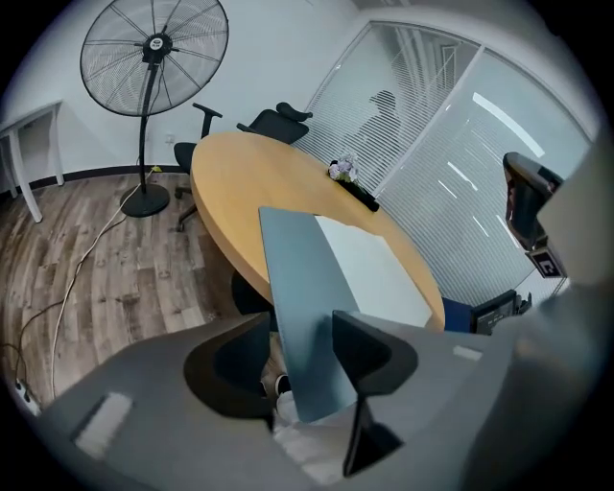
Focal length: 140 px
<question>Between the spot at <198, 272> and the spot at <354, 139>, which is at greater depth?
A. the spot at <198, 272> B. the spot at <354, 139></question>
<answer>B</answer>
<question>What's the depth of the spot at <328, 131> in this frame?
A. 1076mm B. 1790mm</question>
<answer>A</answer>
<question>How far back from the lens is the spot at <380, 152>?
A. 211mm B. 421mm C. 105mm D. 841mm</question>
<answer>D</answer>
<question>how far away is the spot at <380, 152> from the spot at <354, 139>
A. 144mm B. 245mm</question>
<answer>B</answer>
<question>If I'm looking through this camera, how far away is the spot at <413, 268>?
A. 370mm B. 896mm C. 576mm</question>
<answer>A</answer>
